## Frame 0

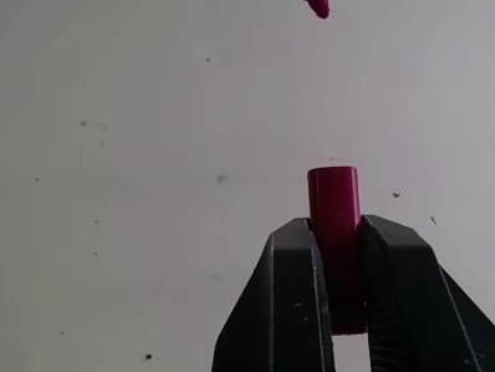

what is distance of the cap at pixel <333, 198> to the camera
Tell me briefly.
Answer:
Maybe 9.6 cm.
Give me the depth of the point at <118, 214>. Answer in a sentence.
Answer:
I'd estimate 18.3 cm.
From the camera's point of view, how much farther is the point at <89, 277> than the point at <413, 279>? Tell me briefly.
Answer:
Approximately 10.0 cm.
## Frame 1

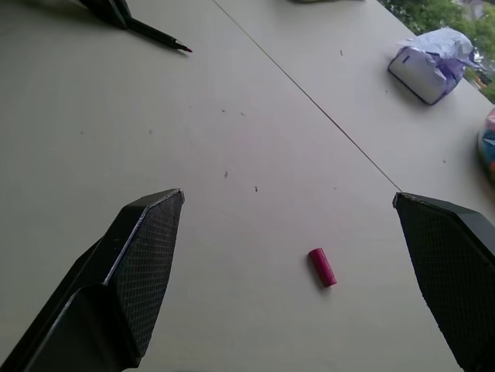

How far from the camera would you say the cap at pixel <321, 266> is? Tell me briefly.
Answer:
Depth: 25.8 cm.
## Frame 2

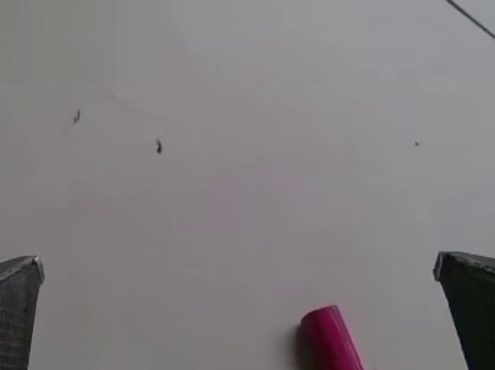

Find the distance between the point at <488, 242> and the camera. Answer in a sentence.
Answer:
The point at <488, 242> sits about 21.9 cm away.
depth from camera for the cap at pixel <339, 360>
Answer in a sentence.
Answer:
The depth is 16.1 cm.
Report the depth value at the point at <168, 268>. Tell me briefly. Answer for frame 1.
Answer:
9.0 cm, roughly.
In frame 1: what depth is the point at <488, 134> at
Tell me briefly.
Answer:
40.7 cm from the camera.
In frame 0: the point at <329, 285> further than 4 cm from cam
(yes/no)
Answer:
yes
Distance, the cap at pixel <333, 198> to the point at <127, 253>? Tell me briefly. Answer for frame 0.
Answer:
10.4 cm or so.
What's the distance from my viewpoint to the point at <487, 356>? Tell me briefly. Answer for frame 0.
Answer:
Looks like 6.2 cm.
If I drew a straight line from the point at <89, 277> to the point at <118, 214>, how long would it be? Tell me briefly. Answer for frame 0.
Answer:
Estimated: 2.5 cm.
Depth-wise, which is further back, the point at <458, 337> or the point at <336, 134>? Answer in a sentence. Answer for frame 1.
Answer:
The point at <336, 134> is the farther one.
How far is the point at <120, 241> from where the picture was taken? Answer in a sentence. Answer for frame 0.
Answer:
It's 17.9 cm away.
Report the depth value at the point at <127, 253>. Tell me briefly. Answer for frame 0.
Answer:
Close to 17.8 cm.
